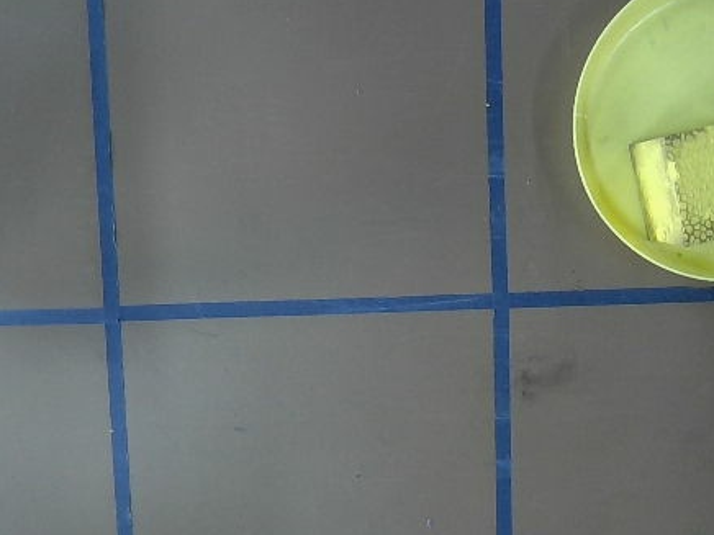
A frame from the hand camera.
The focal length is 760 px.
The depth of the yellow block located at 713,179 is 38.9 centimetres.
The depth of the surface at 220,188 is 47.1 centimetres.
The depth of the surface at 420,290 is 46.6 centimetres.
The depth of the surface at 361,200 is 46.5 centimetres.
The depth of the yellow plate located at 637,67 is 44.5 centimetres.
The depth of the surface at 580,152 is 43.8 centimetres.
